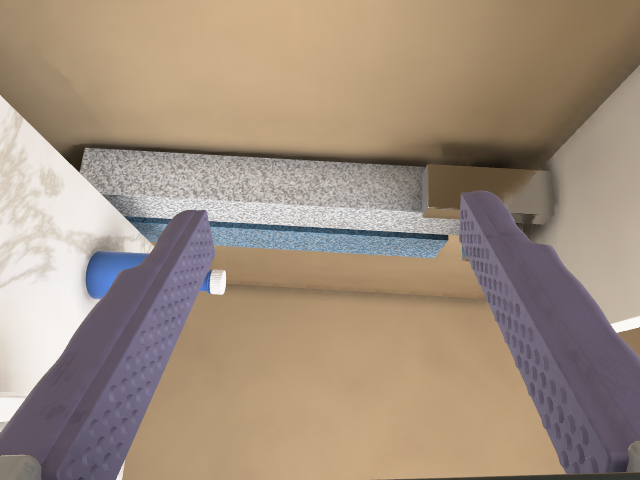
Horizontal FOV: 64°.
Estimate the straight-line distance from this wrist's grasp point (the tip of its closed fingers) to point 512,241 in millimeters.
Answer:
59

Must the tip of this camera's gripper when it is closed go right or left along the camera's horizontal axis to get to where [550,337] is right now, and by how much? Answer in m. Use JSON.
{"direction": "right", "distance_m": 0.039}

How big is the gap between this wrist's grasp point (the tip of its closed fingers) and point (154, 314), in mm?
69

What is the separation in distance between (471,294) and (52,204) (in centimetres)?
143.1

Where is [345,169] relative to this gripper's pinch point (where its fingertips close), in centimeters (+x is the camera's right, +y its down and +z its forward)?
(3.6, -10.8, 65.8)

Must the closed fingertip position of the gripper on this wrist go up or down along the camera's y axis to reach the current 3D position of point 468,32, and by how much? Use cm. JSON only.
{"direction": "up", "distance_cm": 21.5}

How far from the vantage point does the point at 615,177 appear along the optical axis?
581 mm

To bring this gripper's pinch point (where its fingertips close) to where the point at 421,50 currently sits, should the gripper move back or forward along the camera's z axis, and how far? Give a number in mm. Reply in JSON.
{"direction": "forward", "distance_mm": 410}

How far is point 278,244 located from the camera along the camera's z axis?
39.83 inches

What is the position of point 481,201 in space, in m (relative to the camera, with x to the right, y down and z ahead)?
(0.048, -0.011, 0.152)

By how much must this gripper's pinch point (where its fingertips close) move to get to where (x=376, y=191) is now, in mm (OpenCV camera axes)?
(85, -72, 647)

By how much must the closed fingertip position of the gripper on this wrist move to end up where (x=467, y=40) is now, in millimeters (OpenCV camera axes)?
(155, -211, 390)

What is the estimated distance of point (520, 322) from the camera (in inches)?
4.30

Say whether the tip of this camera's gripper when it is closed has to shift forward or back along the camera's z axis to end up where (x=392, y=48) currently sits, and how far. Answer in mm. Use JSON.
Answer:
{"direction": "forward", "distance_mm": 409}

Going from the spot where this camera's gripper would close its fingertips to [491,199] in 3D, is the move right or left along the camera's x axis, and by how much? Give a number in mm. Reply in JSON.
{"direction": "right", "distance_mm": 46}

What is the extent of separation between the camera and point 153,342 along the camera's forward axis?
0.385 ft

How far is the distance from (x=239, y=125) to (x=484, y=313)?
1.306 metres

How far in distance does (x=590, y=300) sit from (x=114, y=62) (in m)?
0.652

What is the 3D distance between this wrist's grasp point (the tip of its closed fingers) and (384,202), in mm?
651

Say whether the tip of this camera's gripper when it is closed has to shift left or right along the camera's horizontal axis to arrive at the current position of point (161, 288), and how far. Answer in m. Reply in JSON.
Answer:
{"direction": "left", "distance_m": 0.043}
